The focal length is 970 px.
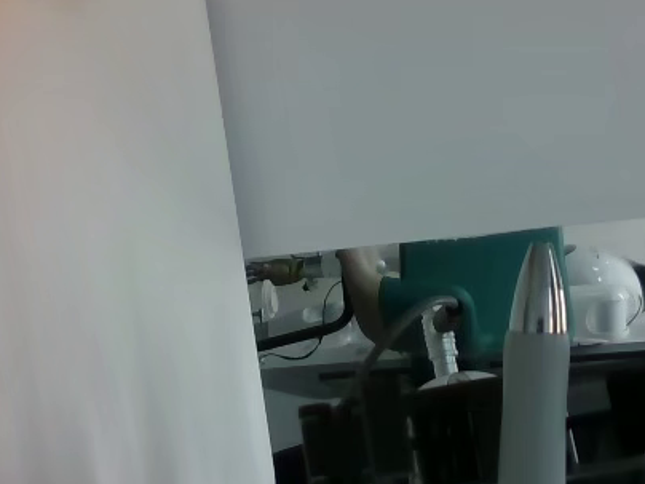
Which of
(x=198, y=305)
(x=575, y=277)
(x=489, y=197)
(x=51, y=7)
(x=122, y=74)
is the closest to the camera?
(x=51, y=7)

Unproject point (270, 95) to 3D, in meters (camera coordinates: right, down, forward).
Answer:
(-0.041, -0.116, 0.775)

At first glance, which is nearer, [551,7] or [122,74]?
[122,74]

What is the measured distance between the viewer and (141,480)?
0.524 m

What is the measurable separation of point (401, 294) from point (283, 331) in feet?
1.647

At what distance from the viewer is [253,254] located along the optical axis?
2.631ft

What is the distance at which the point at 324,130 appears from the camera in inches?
30.39

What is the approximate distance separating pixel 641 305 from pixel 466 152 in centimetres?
137.8

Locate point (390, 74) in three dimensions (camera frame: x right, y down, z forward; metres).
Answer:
(0.051, -0.128, 0.755)

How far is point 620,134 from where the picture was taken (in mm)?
731

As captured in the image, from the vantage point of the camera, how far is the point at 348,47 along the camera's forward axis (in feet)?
2.484

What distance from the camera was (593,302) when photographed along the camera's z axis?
6.271 feet

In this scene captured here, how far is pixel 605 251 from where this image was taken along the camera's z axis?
6.870ft

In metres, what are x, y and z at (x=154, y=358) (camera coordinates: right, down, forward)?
(-0.099, 0.068, 0.563)

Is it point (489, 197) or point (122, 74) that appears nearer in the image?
point (122, 74)

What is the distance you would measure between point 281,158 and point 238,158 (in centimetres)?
3.6

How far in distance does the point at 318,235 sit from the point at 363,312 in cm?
64.6

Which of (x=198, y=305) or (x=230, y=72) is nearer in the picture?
(x=198, y=305)

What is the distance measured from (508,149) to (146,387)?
1.148ft

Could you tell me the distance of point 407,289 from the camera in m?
1.357

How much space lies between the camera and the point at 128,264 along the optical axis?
542 millimetres

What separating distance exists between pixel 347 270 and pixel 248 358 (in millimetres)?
664

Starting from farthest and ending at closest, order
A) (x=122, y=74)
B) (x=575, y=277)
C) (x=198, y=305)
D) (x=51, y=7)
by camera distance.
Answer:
1. (x=575, y=277)
2. (x=198, y=305)
3. (x=122, y=74)
4. (x=51, y=7)
